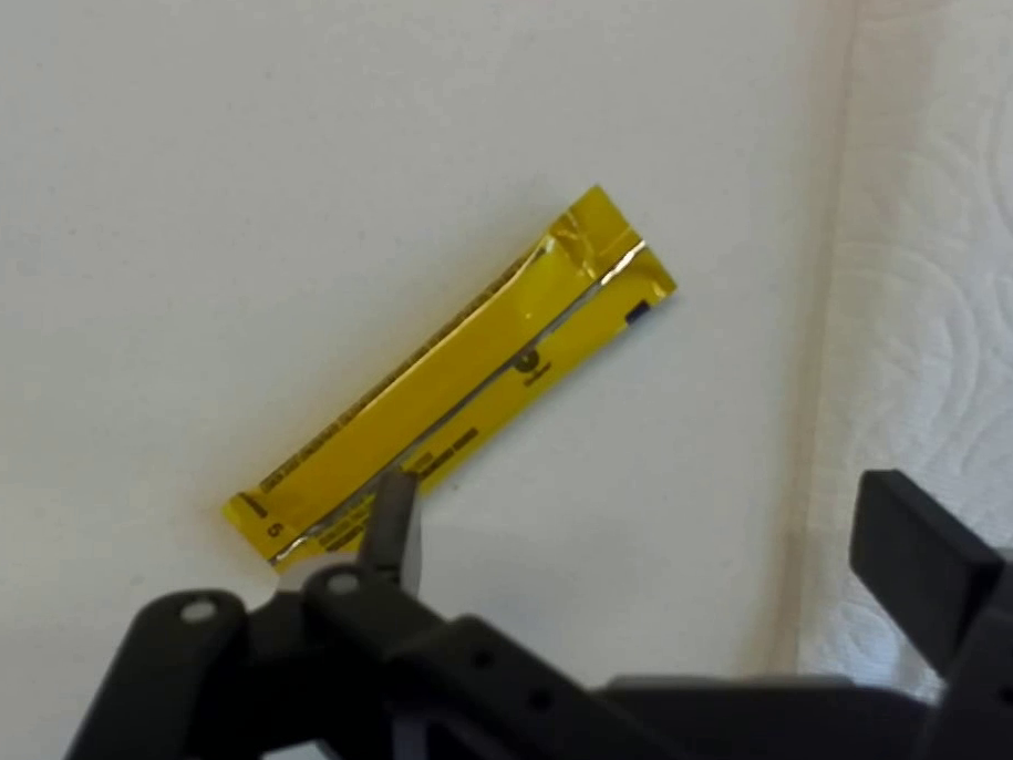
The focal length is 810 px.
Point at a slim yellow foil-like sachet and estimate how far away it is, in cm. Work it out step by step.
Location: (589, 278)
Opposite edges: (263, 556), (637, 235)
Size in pixels = sqrt((637 - 263)^2 + (556 - 235)^2) = 493 px
Actual size: about 10.7 cm
Distance = focal length * actual size / size in pixels = 810 * 10.7 / 493 = 17.6 cm
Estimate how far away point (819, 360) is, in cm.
18.8
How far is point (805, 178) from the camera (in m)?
0.180
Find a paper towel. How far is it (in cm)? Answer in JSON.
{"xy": [1008, 370], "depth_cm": 18.5}
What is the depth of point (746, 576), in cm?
19.6
